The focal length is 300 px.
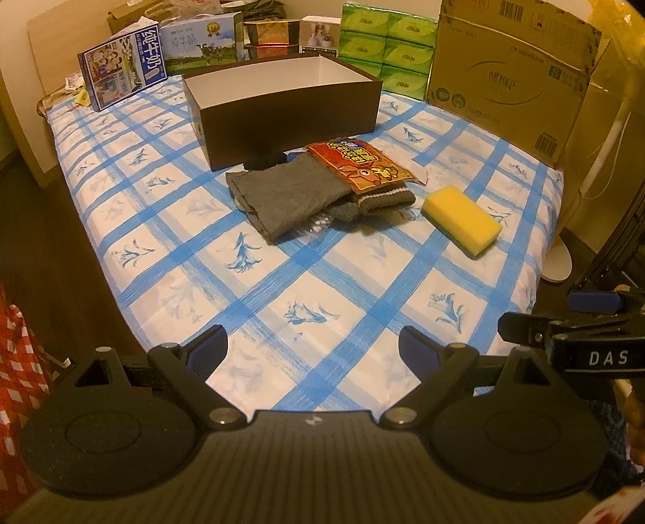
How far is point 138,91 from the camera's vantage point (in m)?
0.776

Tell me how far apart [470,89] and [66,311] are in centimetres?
154.2

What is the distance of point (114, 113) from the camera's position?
68.1 cm

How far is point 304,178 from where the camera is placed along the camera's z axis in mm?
400

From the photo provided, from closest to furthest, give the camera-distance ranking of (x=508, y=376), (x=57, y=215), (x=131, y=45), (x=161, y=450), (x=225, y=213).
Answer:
1. (x=161, y=450)
2. (x=508, y=376)
3. (x=225, y=213)
4. (x=131, y=45)
5. (x=57, y=215)

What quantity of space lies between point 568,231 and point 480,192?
1.167 metres

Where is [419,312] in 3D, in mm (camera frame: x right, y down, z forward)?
(122, 66, 326)

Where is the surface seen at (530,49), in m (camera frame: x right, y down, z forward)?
(0.484, -0.461, 0.413)

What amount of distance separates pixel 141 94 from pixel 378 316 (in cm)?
96.6

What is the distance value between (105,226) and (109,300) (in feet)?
2.331

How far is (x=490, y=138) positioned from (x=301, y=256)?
57.1cm

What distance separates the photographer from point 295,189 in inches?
15.35

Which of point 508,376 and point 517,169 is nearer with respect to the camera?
point 508,376

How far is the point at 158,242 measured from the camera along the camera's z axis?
378 mm

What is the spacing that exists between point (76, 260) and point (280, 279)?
1.213 metres

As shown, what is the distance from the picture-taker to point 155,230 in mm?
391

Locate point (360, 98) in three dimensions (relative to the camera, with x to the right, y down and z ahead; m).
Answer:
(0.087, -0.292, 0.500)

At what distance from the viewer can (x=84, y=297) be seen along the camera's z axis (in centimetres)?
91.8

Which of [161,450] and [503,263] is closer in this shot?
[161,450]

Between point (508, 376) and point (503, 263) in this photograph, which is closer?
point (508, 376)

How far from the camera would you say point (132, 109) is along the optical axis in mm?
685

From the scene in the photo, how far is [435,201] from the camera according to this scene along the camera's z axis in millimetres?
402

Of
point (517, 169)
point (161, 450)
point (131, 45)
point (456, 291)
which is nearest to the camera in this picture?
point (161, 450)
